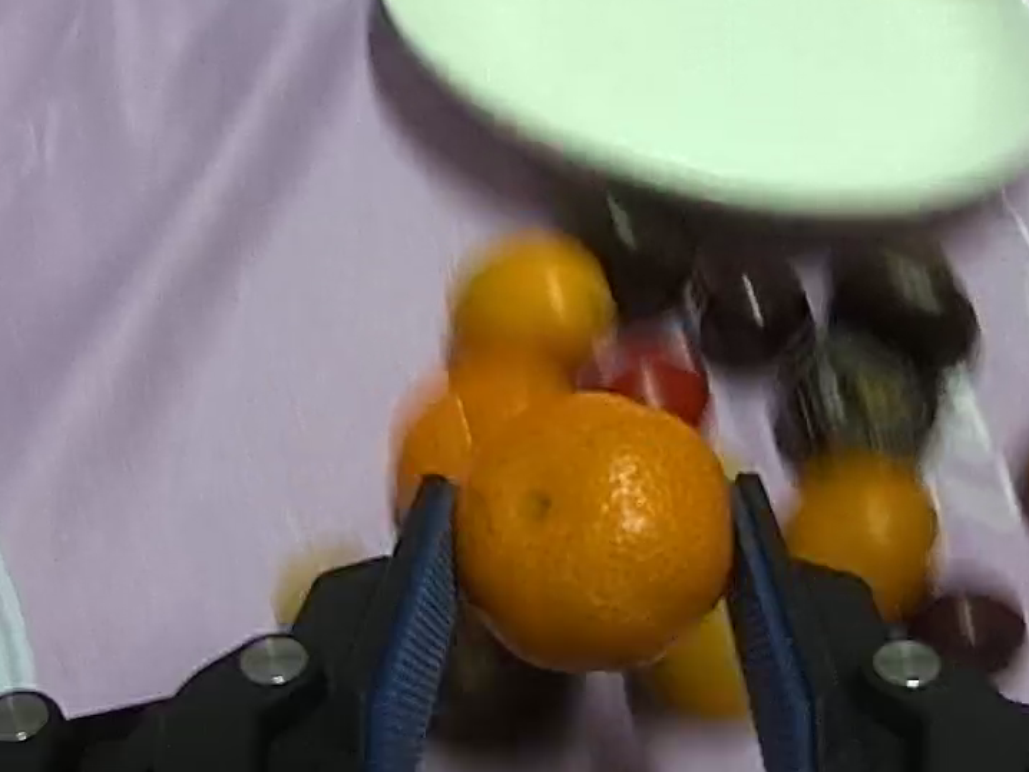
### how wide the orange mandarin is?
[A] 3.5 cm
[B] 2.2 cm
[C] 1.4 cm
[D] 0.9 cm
A

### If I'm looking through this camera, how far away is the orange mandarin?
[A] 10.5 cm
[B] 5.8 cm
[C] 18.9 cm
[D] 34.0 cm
A

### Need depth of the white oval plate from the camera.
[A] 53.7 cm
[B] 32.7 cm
B

